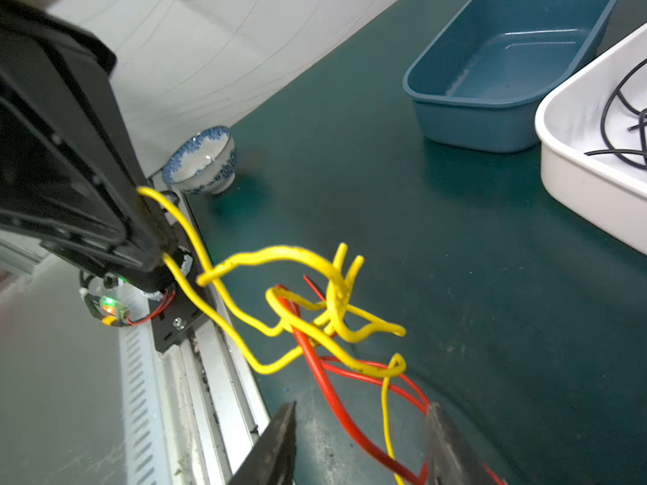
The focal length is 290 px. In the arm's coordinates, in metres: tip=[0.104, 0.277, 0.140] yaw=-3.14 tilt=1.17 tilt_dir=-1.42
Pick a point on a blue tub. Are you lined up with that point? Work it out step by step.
Blue tub: at (470, 122)
Going straight down, the gripper lands at: (423, 461)
Error right in the image ≈ 0.091 m
Error up in the image ≈ 0.252 m
Image right, in the arm's axes = (cos(yaw), sin(yaw)) = (cos(-3.14), sin(-3.14)) = (-1.000, -0.002)
Image up, in the arm's axes = (-sin(yaw), cos(yaw)) = (0.002, -1.000)
Move = error right × image right + error up × image up = 0.091 × (-1.000, -0.002) + 0.252 × (0.002, -1.000) = (-0.090, -0.252) m
New position = tip + move = (0.104, 0.277) + (-0.090, -0.252) = (0.014, 0.025) m
Distance to move = √((-0.090)² + (-0.252)²) = 0.268 m
Lined up (within 0.02 m)? 0.268 ≥ 0.02, so no
